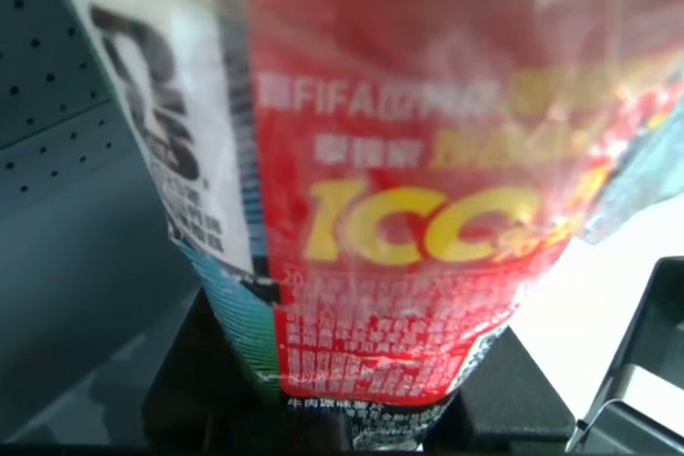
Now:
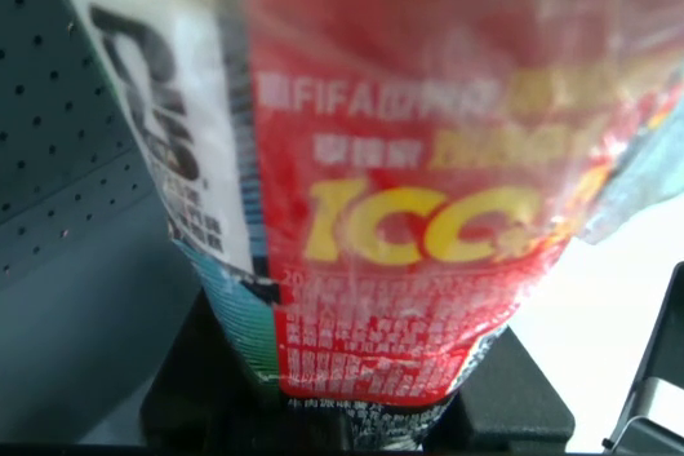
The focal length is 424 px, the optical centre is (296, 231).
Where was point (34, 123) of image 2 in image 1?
[32, 45]
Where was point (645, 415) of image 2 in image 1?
[621, 398]
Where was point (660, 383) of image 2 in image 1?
[636, 369]
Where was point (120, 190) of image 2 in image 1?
[118, 134]
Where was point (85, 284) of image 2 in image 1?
[77, 230]
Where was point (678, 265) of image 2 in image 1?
[659, 261]
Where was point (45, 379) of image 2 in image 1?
[32, 325]
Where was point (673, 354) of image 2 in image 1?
[650, 343]
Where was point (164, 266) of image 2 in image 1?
[162, 218]
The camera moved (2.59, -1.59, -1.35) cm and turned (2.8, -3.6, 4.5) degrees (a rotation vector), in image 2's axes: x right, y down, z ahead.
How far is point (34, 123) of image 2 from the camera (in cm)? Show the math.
In image 1: (32, 45)
Lens distortion: small
Corrected for the turn = (32, 45) rotated by (-2.8, 3.6, -4.5) degrees = (60, 94)
Shift in y = 94 − 123 = -29 px
Pixels from centre = 94 − 231 = -137 px
Depth = (focal length × move down − pixels from centre × move ahead) ÷ shift = (424 × (-1.59) − (-137) × (-1.35)) ÷ (-29) = (-674.16 − 184.95) ÷ (-29) = -859.11 ÷ (-29) = 29.6 cm
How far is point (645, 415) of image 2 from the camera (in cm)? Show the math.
In image 1: (621, 398)
Lens distortion: small
Corrected for the turn = (621, 398) rotated by (-2.8, 3.6, -4.5) degrees = (687, 403)
Shift in x = 687 − 645 = 42 px
Pixels from centre = 687 − 296 = 391 px
Depth = (focal length × move right − pixels from centre × move ahead) ÷ shift = (424 × 2.59 − 391 × (-1.35)) ÷ 42 = (1098.16 − (-527.85)) ÷ 42 = 1626.01 ÷ 42 = 38.7 cm
